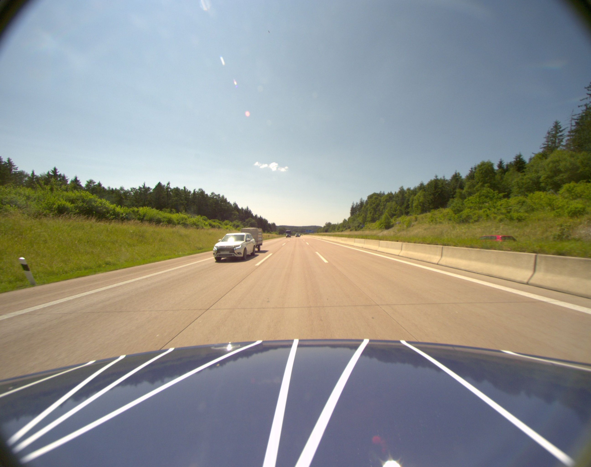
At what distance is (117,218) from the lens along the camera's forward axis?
22926mm

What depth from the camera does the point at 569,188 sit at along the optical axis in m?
30.6

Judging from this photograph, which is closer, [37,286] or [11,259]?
[37,286]

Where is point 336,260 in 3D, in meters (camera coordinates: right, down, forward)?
(2.27, 1.44, 11.92)

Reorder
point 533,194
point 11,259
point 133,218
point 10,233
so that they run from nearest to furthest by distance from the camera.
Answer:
point 11,259, point 10,233, point 133,218, point 533,194

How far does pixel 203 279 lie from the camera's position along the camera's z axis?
7.88 meters

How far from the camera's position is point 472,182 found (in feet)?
200

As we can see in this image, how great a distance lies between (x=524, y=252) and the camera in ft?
20.4

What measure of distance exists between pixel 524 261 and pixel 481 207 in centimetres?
5264

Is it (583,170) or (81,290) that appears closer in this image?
(81,290)

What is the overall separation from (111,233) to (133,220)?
812cm

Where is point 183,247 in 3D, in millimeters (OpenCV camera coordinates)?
(-12050, 1251, 22146)

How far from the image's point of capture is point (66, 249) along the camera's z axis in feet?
38.5

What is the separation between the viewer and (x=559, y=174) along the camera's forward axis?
3673cm

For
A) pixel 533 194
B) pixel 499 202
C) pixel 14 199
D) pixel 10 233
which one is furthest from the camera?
pixel 499 202

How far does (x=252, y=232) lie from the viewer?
17792 mm

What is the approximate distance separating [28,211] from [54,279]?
13.7 meters

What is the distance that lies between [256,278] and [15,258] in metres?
11.7

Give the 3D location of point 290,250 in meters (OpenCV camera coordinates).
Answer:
(-0.55, 1.39, 19.08)

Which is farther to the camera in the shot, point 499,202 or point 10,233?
point 499,202

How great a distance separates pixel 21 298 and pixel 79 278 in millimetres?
2575

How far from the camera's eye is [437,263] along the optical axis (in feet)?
29.8

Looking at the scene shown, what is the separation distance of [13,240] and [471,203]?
69050mm
